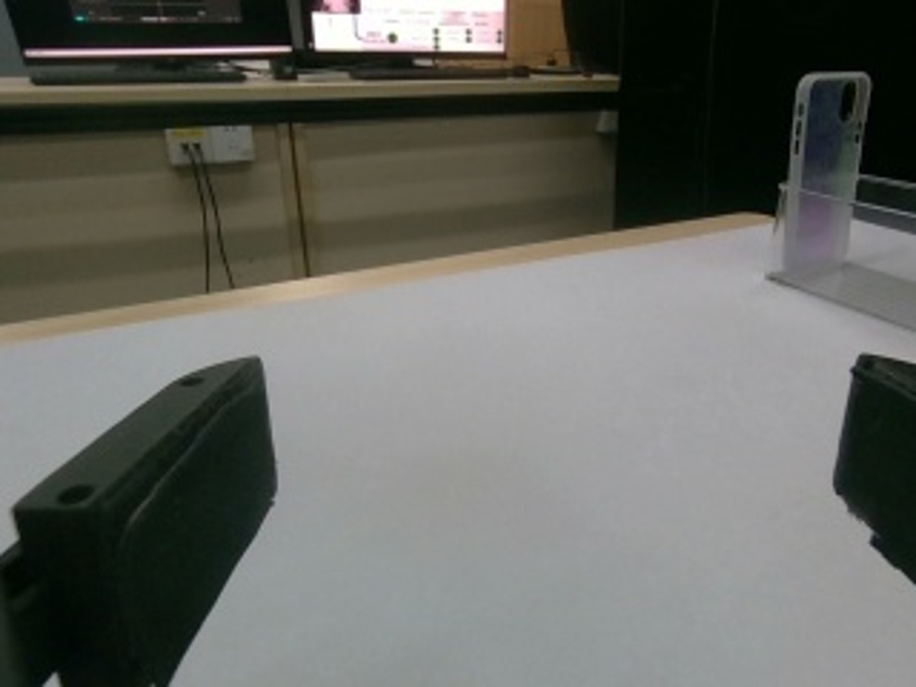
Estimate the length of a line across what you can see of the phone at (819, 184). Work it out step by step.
Actual size ~ 14.1 cm
Edges: (808, 267), (836, 72)
Apparent size = sqrt((836 - 808)**2 + (267 - 72)**2) = 197 px
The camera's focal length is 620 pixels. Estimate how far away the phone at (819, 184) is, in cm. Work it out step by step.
Depth = focal length * actual size / apparent size = 620 * 14.1 / 197 = 44.4 cm
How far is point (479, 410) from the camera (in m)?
0.309
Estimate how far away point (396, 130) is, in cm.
154.1
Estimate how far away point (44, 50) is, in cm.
141.4
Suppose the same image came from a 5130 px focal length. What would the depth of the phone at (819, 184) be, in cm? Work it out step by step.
Depth = focal length * actual size / apparent size = 5130 * 14.1 / 197 = 367.2 cm
